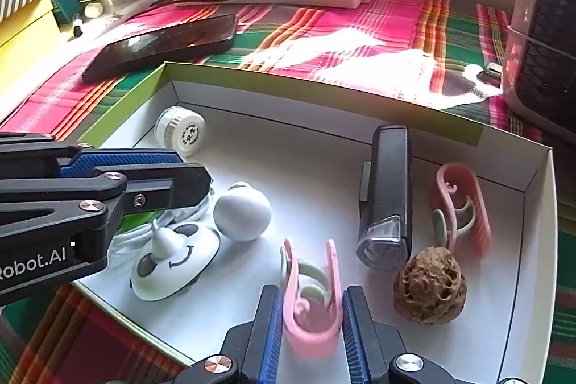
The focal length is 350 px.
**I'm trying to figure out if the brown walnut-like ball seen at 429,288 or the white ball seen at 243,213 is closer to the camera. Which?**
the brown walnut-like ball

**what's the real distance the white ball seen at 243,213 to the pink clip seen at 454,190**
9.7 cm

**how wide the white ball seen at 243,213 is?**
2.5 cm

